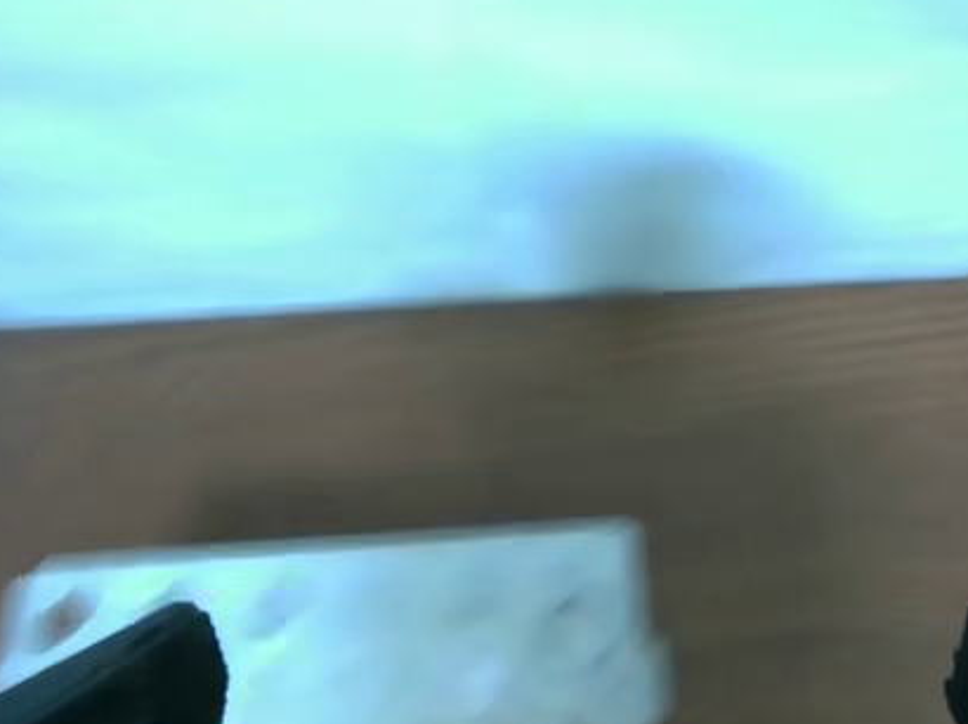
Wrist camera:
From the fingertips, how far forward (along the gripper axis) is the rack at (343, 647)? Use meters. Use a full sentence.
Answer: The axial distance from the jaws to the rack at (343, 647) is 0.069 m.
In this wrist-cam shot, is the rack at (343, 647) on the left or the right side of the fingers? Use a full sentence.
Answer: The side of the gripper that the rack at (343, 647) is on is the left.
